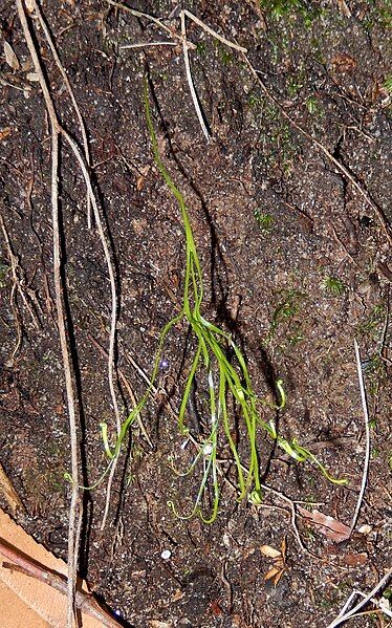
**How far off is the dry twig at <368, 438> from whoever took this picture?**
About 303 mm

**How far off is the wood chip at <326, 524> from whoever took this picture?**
About 309 mm

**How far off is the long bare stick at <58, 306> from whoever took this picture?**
About 285 mm

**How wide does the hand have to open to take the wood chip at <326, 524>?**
About 6 mm

